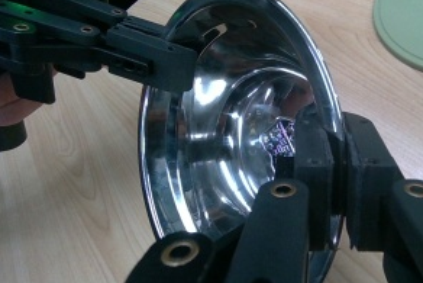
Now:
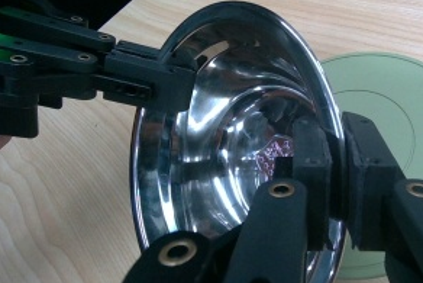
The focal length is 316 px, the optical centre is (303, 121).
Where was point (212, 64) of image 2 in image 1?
moved
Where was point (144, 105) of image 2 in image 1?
moved
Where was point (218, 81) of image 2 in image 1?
moved
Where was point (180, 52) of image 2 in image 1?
moved
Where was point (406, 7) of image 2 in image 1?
out of view
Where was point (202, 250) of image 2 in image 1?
on the gripper
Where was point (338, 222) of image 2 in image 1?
on the gripper
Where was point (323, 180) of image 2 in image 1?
on the gripper
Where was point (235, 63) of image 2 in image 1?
moved
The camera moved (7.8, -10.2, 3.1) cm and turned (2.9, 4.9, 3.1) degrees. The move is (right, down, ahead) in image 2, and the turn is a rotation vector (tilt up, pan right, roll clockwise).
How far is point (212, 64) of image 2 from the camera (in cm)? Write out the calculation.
Match in image 1: it moved, so can't triangulate
Depth ≈ 15.0 cm
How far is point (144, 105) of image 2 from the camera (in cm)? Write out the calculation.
Match in image 1: it moved, so can't triangulate
Depth ≈ 14.6 cm
